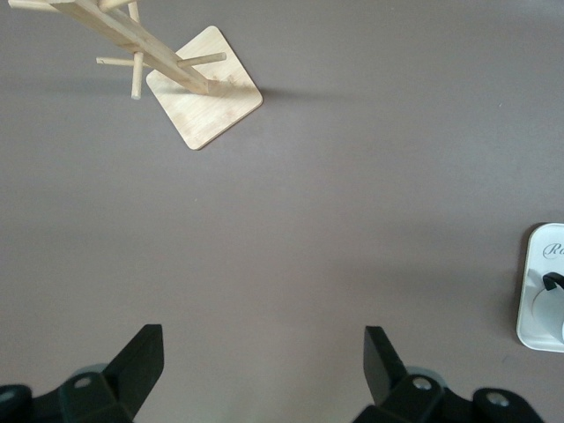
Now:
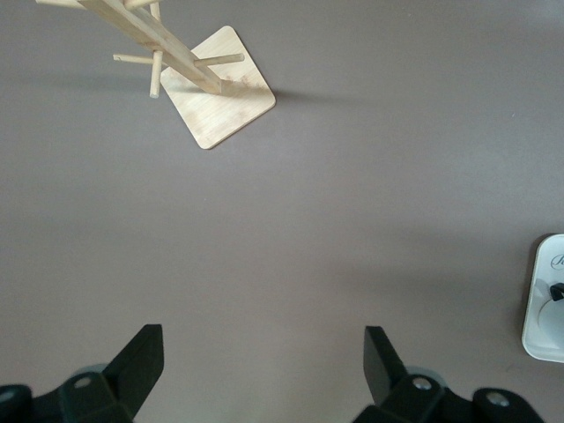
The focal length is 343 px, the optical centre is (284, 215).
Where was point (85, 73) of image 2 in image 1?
[73, 78]
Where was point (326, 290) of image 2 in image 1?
[319, 287]
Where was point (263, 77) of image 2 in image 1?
[249, 76]
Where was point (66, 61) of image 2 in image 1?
[53, 66]
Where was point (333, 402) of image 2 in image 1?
[330, 399]
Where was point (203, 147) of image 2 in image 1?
[192, 148]
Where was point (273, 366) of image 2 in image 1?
[269, 364]
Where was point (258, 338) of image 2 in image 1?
[253, 337]
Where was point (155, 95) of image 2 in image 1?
[136, 97]
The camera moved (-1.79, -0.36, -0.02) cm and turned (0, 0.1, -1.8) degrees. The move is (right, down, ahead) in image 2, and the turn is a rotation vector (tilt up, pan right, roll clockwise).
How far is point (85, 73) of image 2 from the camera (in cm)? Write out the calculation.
Match in image 1: (73, 78)
Lens distortion: small
Without the rotation = (73, 78) rotated by (0, -0.1, 1.8) degrees = (77, 71)
Shift in x = 77 − 85 = -8 px, too small to triangulate
Depth ≈ 63.8 cm
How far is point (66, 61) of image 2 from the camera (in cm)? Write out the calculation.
Match in image 1: (53, 66)
Lens distortion: small
Without the rotation = (53, 66) rotated by (0, -0.1, 1.8) degrees = (57, 59)
Shift in x = 57 − 66 = -9 px, too small to triangulate
Depth ≈ 64.0 cm
